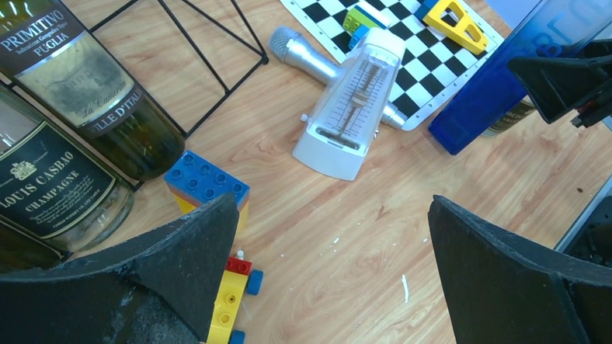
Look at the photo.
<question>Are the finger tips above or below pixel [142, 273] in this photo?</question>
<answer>Above</answer>
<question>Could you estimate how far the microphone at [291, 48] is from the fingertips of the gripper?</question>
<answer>0.382 m</answer>
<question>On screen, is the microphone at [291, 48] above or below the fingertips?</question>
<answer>Above</answer>
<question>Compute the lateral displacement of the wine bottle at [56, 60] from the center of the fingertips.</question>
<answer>Left by 0.229 m</answer>
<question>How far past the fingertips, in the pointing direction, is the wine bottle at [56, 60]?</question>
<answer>0.155 m</answer>
